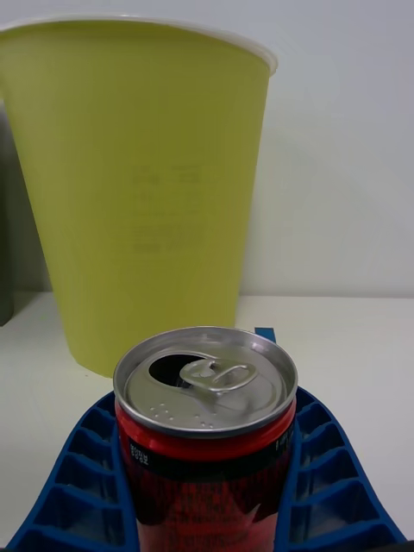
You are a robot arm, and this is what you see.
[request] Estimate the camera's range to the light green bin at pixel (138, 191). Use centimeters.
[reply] 21.1 cm.
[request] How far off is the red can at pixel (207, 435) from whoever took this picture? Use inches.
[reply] 3.3 in.
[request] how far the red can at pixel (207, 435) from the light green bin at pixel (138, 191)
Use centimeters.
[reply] 16.3 cm.
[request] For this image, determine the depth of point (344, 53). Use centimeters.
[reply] 33.1 cm.
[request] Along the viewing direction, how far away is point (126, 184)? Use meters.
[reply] 0.208 m.
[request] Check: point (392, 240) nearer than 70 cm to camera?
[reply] Yep.
